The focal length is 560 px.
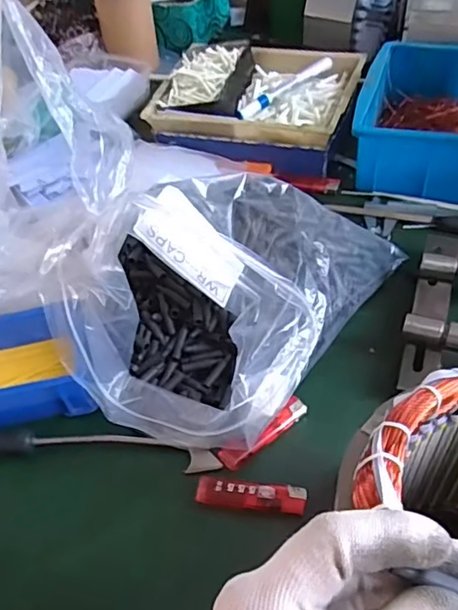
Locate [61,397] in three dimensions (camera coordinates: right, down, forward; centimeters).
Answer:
(-14.2, 8.0, 47.0)

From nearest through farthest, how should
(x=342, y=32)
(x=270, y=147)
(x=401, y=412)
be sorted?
(x=401, y=412)
(x=270, y=147)
(x=342, y=32)

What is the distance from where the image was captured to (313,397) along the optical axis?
483 mm

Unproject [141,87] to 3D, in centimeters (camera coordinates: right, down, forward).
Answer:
(-13.1, -32.1, 89.2)

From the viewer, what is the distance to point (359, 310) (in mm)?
551

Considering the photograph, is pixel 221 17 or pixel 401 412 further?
pixel 221 17

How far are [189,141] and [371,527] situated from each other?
2.203 ft

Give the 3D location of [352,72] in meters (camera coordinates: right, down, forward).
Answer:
(0.157, -0.293, 0.765)

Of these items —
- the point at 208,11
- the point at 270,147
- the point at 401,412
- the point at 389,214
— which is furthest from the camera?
the point at 208,11

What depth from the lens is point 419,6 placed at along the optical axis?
740mm

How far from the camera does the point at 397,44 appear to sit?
75.4 centimetres

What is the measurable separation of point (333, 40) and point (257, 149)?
24.4cm

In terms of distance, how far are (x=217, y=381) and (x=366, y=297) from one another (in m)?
0.169

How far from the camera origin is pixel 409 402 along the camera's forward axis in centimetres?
27.0

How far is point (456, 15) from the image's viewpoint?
2.398ft

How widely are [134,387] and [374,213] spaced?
349mm

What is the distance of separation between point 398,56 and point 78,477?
643 mm

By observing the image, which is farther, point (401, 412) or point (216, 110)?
point (216, 110)

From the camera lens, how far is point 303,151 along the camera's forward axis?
713 mm

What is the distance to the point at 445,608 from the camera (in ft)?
0.518

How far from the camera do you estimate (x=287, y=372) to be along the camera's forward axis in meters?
0.442

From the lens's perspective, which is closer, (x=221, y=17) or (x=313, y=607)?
(x=313, y=607)

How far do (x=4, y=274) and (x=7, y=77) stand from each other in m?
0.260
